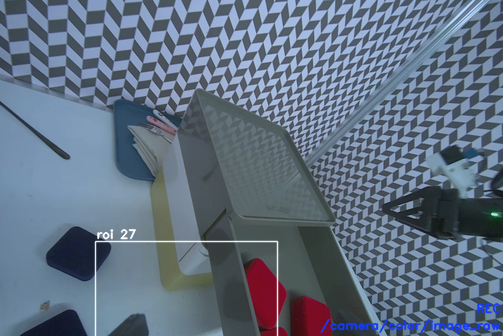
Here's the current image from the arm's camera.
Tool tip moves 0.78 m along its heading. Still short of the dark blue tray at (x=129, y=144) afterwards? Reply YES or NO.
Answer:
NO.
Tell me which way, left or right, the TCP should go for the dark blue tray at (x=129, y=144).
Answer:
left
